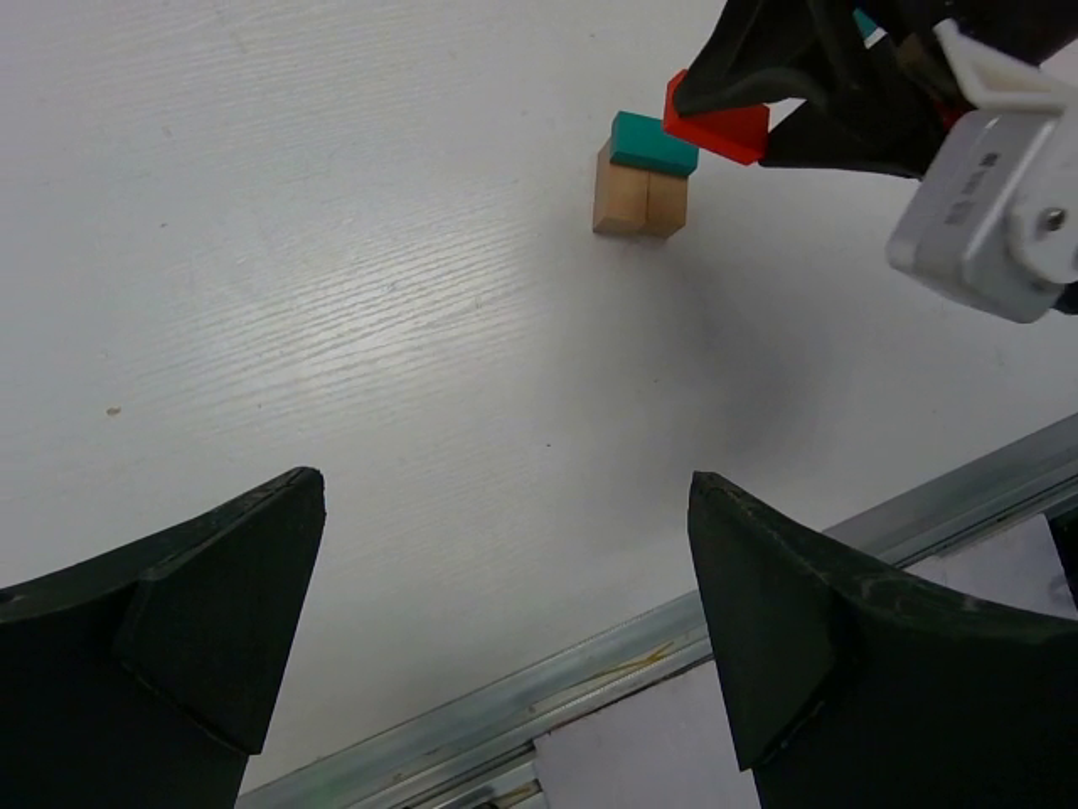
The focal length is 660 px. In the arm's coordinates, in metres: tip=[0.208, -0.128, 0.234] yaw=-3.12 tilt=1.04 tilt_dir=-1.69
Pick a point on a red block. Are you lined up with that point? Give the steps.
Red block: pixel (731, 133)
Where the gripper would land if lowered vertically: (424, 495)
Gap right in the picture: about 0.127 m
Gap up in the picture: about 0.164 m
Picture right, in the arm's axes = (cos(yaw), sin(yaw)) = (cos(-3.12), sin(-3.12)) = (-1.000, -0.022)
Picture up, in the arm's axes = (-sin(yaw), cos(yaw)) = (0.022, -1.000)
Move = gap right * picture right + gap up * picture up = 0.127 * (-1.000, -0.022) + 0.164 * (0.022, -1.000) = (-0.123, -0.167) m
Goal = tip + move = (0.208, -0.128) + (-0.123, -0.167) = (0.085, -0.295) m
Length of the move = sqrt((-0.123)^2 + (-0.167)^2) = 0.207 m
Lined up (within 0.02 m)? 0.207 >= 0.02, so no
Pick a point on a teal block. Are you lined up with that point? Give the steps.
Teal block: pixel (642, 144)
Where the gripper would land if lowered vertically: (424, 495)
Gap right in the picture: about 0.113 m
Gap up in the picture: about 0.197 m
Picture right, in the arm's axes = (cos(yaw), sin(yaw)) = (cos(-3.12), sin(-3.12)) = (-1.000, -0.022)
Picture up, in the arm's axes = (-sin(yaw), cos(yaw)) = (0.022, -1.000)
Move = gap right * picture right + gap up * picture up = 0.113 * (-1.000, -0.022) + 0.197 * (0.022, -1.000) = (-0.109, -0.199) m
Goal = tip + move = (0.208, -0.128) + (-0.109, -0.199) = (0.099, -0.327) m
Length of the move = sqrt((-0.109)^2 + (-0.199)^2) = 0.227 m
Lined up (within 0.02 m)? 0.227 >= 0.02, so no
